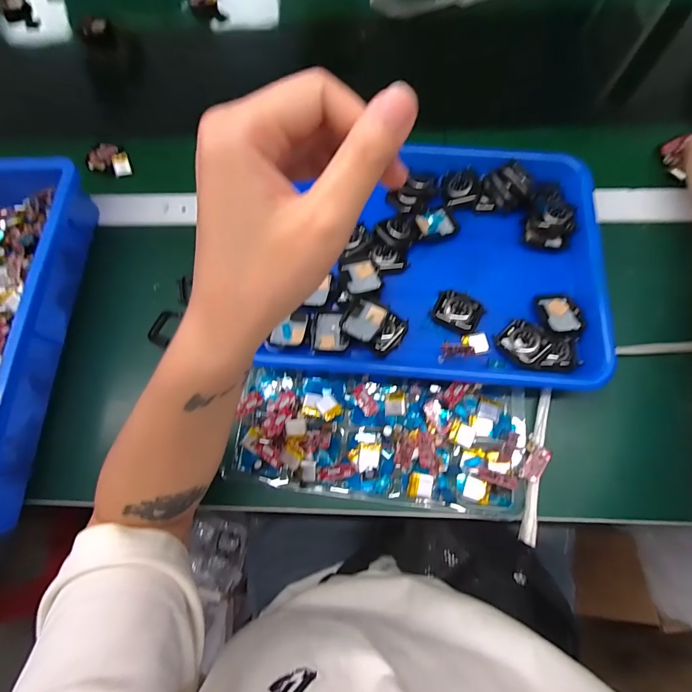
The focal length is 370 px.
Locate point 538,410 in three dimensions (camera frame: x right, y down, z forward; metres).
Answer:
(0.172, 0.058, 0.329)

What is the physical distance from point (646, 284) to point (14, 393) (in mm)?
587

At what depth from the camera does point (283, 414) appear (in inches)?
12.86

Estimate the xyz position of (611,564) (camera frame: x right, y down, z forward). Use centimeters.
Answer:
(48.3, 39.9, 67.2)

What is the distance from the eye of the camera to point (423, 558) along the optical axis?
1.350 feet

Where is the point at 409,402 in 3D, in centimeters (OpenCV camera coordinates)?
(5.8, 5.2, 33.9)

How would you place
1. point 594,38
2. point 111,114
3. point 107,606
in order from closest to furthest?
point 107,606 → point 111,114 → point 594,38

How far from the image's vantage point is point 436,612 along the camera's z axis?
12.11 inches

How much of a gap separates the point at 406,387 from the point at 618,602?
0.67m

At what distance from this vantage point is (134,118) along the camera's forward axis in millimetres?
1294

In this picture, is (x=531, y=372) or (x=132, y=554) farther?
(x=531, y=372)

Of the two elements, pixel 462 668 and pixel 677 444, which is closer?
pixel 462 668

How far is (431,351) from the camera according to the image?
0.34 meters

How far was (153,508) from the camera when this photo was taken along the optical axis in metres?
0.24

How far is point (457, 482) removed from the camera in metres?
0.32

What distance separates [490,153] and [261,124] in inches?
13.92

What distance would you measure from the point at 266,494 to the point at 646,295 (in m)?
0.41

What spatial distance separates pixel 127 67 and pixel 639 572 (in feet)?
6.25

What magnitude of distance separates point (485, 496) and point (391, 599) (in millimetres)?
130

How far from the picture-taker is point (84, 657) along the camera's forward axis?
0.18 metres

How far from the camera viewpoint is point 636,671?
1.595ft

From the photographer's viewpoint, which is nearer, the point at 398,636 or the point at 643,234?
the point at 398,636

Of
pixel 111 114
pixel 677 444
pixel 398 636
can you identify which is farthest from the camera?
pixel 111 114
